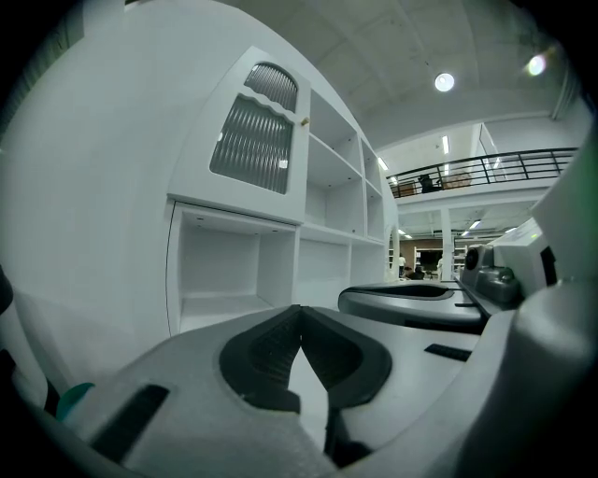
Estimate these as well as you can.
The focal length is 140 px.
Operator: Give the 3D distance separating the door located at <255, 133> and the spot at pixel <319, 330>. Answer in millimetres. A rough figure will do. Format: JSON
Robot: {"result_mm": 383}
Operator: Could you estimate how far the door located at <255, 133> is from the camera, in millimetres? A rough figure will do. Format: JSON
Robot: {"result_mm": 280}
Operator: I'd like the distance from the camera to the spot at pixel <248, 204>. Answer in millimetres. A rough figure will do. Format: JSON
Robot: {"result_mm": 263}
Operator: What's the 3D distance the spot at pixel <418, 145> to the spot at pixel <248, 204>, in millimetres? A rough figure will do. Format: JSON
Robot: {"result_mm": 6223}
